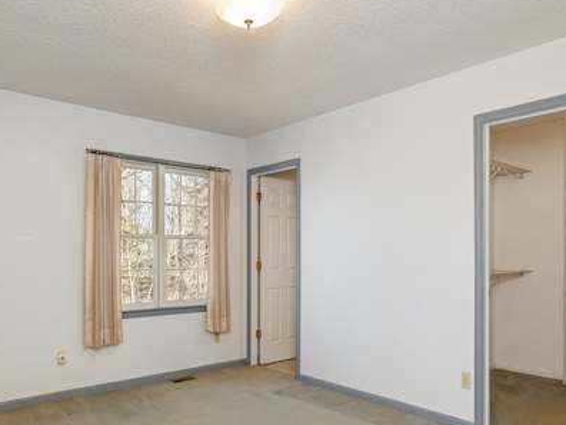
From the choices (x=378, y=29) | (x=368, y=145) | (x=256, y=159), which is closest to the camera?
(x=378, y=29)

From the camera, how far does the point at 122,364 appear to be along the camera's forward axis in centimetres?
427

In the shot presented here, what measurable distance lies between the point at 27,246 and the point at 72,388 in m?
1.31

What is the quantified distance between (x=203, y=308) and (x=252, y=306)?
605mm

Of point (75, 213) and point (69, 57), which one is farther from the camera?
point (75, 213)

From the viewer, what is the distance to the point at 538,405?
13.0 feet

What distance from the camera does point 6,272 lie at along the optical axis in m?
3.64

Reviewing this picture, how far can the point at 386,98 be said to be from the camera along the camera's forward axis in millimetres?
4109

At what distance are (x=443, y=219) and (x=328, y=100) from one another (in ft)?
4.70

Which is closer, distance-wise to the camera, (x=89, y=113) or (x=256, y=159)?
(x=89, y=113)

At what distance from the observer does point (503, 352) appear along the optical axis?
17.3ft

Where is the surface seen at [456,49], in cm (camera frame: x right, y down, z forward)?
(111, -104, 324)

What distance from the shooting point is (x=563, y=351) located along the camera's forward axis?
189 inches

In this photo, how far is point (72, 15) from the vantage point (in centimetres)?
261

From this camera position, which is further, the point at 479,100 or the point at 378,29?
the point at 479,100

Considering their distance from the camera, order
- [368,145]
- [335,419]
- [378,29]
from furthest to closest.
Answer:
[368,145] > [335,419] > [378,29]

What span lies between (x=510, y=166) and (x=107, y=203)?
3858mm

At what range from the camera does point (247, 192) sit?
5419mm

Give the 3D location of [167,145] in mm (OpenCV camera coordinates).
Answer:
(-1185, -677, 4789)

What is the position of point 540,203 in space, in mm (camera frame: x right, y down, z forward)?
(2648, -68, 5126)

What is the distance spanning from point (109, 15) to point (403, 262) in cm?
275

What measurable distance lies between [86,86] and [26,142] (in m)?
0.73

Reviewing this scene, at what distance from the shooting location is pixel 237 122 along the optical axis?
15.8ft
